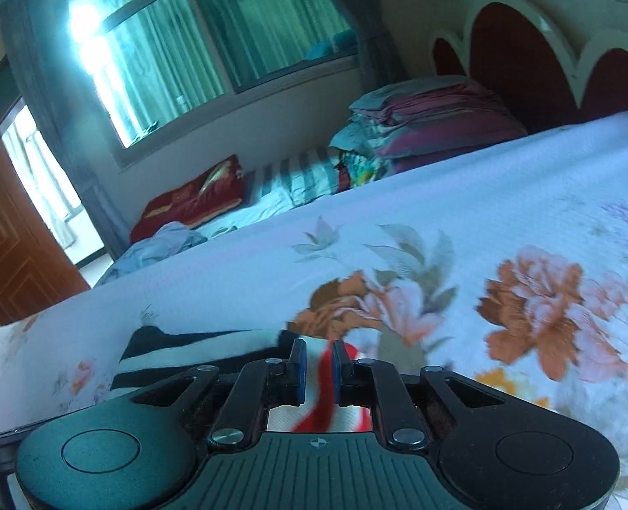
Is pixel [119, 150] nearer the camera than pixel [176, 262], or is it the reverse?
[a] pixel [119, 150]
[b] pixel [176, 262]

[b]

Estimate the distance from the camera to pixel [70, 143].
[a] 1.36 meters
[b] 0.74 meters

[a]

With pixel [493, 320] as zero, what's the depth of pixel [127, 72]?
[a] 0.93 meters
[b] 0.60 meters
[c] 1.44 meters
[d] 2.22 meters

[d]

Verify: pixel [112, 86] has smaller depth from the camera than pixel [342, 261].
[a] No
[b] Yes

[a]

What's the distance between pixel [127, 72] and pixel [70, 143]?
[a] 1.74 meters
[b] 3.41 meters
[c] 6.69 meters
[d] 0.89 meters

[a]

distance pixel [493, 320] and pixel [342, 261]
[a] 0.10 meters
[b] 0.15 meters
[c] 0.06 meters

[b]

